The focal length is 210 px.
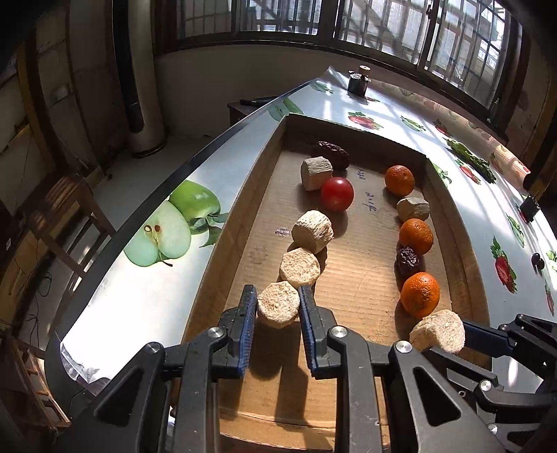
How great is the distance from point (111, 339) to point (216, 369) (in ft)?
0.30

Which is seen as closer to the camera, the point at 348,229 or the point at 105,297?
the point at 105,297

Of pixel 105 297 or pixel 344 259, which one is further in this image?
pixel 344 259

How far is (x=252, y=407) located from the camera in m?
0.09

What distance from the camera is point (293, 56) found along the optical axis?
0.95 metres

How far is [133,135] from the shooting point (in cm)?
131.2

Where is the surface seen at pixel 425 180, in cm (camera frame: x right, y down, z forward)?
(19.6, -7.2, 22.9)

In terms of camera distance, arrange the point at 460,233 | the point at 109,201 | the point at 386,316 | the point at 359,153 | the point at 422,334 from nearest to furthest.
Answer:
the point at 422,334, the point at 386,316, the point at 460,233, the point at 359,153, the point at 109,201

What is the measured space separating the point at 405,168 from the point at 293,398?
237 millimetres

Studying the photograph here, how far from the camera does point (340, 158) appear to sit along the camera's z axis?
216 millimetres

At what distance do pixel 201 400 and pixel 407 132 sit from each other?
519 millimetres

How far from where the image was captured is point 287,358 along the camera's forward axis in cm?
11.4

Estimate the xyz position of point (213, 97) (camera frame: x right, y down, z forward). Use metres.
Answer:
(-0.477, -1.028, 1.315)

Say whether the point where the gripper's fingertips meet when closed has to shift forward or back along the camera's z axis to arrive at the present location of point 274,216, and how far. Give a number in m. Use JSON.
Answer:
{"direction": "forward", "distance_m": 0.049}

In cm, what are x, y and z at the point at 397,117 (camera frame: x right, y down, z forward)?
(30.1, -29.3, 41.8)

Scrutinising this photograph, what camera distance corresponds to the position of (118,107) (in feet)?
3.67

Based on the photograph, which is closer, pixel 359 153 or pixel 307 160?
pixel 307 160

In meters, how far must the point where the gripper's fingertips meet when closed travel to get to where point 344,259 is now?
0.06

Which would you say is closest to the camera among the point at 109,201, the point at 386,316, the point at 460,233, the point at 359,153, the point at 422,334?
the point at 422,334

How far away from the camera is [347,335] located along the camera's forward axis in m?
0.07

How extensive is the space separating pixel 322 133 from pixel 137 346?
0.28 metres

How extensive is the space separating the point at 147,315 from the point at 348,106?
0.52 metres

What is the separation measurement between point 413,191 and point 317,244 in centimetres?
18.1

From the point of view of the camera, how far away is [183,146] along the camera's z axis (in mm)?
1593

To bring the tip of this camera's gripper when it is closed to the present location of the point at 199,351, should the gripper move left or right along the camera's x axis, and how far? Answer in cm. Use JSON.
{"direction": "left", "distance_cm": 2.8}

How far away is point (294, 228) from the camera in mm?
152

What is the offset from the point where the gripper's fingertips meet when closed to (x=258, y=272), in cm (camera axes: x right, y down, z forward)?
(-1.3, -0.8, 1.7)
